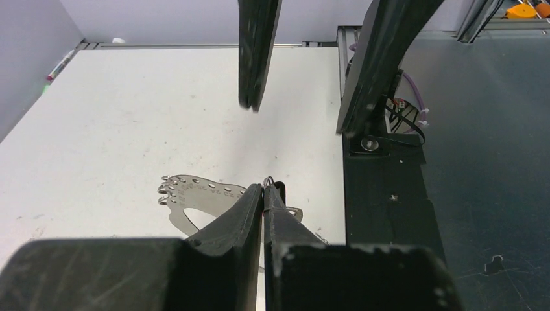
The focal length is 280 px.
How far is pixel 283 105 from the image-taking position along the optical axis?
0.585m

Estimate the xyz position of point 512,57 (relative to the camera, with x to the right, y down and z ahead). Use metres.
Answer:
(0.534, -0.228, 0.620)

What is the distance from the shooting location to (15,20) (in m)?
0.645

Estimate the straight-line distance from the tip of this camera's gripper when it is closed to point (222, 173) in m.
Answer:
0.356

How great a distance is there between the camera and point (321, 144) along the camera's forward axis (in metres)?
0.518

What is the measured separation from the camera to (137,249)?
33 mm

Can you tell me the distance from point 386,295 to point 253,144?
50.4cm

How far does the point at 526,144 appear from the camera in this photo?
1.588ft

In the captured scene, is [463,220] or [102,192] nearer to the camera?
[463,220]

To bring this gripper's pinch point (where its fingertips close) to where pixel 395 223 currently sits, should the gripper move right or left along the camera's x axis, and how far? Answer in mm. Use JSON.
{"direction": "right", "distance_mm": 187}

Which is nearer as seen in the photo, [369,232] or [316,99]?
[369,232]

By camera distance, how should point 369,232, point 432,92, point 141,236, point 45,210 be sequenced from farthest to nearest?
point 432,92, point 45,210, point 141,236, point 369,232

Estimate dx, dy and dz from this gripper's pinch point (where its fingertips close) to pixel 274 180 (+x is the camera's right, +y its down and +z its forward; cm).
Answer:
(0.7, 1.9, 33.0)

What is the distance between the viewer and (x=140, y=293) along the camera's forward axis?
0.097ft

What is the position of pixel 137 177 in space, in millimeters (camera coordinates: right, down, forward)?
(-247, 33, 506)

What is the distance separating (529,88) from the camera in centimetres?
56.1

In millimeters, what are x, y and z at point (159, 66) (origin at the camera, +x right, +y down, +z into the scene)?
(-287, -233, 702)

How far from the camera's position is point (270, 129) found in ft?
1.799

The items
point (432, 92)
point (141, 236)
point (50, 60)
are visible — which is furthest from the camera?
point (50, 60)

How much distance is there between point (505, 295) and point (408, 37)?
1.379 ft

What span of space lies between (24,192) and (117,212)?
20.0 centimetres

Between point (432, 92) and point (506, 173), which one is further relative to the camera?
point (432, 92)

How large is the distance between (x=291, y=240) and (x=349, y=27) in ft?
2.476

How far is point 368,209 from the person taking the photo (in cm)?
43.3

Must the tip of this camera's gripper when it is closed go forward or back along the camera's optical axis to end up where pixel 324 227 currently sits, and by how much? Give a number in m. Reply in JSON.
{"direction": "forward", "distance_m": 0.275}

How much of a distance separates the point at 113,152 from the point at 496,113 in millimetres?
744

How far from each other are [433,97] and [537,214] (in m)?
0.266
